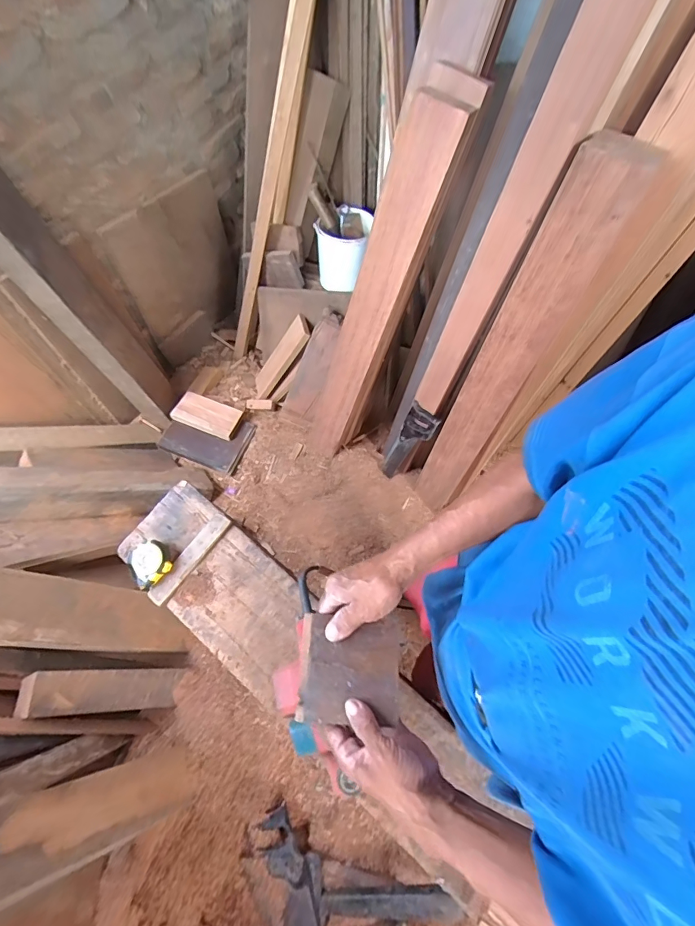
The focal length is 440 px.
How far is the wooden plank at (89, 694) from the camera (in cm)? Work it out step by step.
Endpoints: (18, 696), (177, 685)
Real size ≈ 35.4 cm
Size in pixels = √((177 - 18)² + (696 - 685)²) = 159 px
Distance from the camera = focal length · real size / size in pixels = 440 · 35.4 / 159 = 98.0 cm
